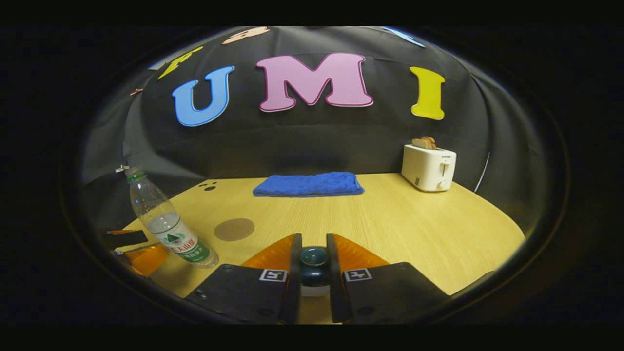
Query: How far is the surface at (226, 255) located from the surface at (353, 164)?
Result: 0.510 m
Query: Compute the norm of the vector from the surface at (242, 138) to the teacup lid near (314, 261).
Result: 0.525 m
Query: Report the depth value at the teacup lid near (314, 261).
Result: 0.104 m
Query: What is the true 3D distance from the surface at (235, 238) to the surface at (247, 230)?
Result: 0.037 m
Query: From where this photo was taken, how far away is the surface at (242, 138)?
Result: 0.471 m
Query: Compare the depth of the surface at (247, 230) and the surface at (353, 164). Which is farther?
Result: the surface at (353, 164)
